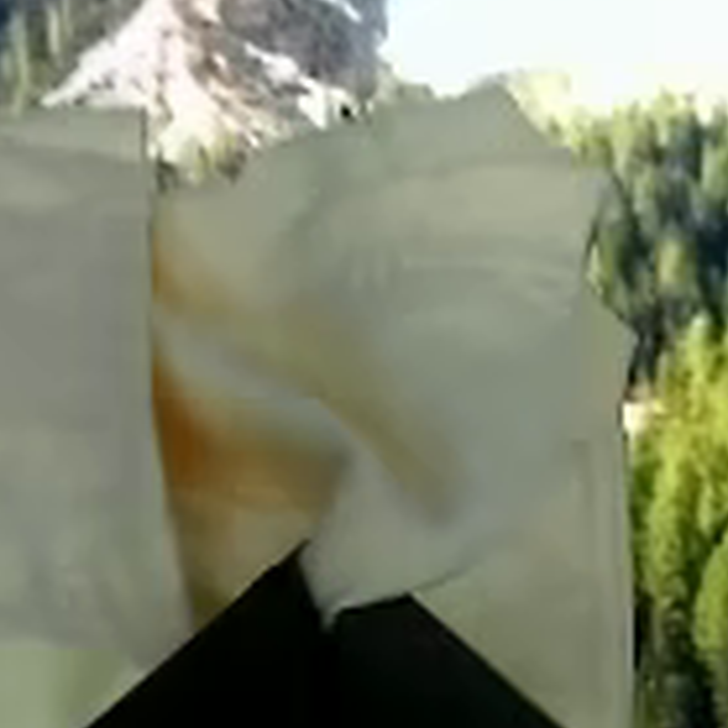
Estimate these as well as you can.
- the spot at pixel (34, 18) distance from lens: 0.348 metres
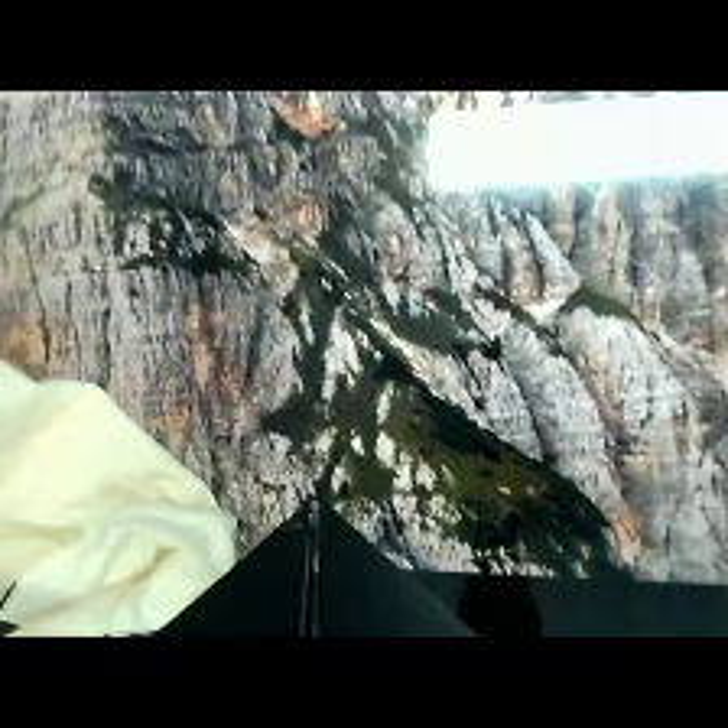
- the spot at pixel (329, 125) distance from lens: 0.440 metres
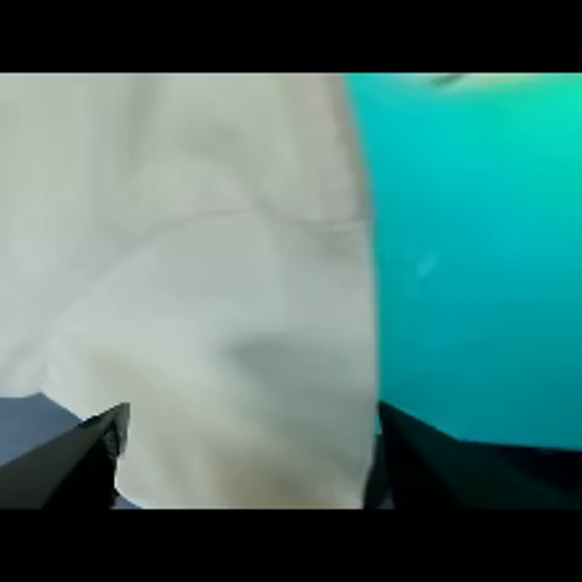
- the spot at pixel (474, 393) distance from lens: 0.160 metres
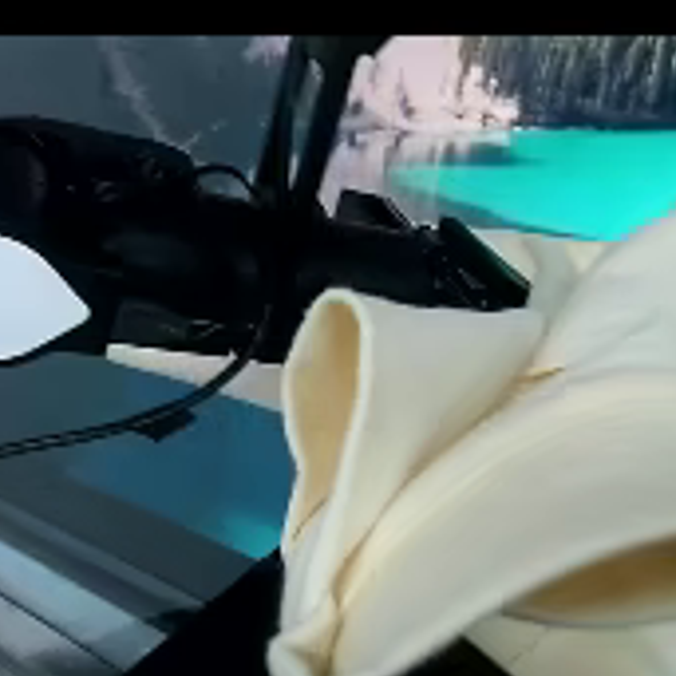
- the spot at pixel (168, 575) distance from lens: 0.593 metres
